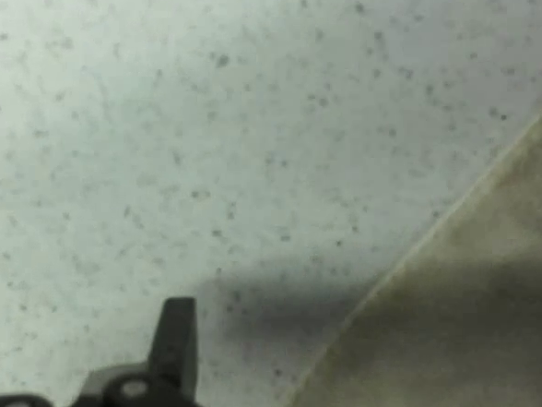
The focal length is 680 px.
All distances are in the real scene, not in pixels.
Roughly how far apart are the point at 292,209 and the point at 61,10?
7.1cm

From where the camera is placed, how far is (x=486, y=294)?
173 millimetres

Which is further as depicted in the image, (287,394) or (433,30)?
(287,394)

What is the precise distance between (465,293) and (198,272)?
0.224 ft

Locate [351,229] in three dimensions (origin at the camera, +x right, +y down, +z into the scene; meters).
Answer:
(0.020, 0.006, 0.169)

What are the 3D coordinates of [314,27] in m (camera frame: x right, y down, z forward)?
(0.010, -0.039, 0.154)

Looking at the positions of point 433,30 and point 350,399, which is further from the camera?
point 350,399

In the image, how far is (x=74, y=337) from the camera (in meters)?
0.181

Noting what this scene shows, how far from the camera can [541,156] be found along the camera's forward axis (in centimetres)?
16.1

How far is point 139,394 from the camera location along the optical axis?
0.112 meters

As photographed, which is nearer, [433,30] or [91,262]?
[433,30]

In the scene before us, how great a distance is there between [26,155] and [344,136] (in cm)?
7.8

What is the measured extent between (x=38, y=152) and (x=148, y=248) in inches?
1.42

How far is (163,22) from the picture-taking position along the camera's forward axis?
154 mm

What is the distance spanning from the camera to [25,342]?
0.182 m

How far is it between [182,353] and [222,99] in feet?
0.203

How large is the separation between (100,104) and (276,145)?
43 millimetres

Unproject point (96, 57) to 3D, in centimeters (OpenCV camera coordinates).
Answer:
(-4.1, -3.4, 15.7)

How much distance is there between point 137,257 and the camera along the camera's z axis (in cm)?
17.3

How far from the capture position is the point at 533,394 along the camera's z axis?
0.595 ft

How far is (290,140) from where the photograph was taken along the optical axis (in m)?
0.162
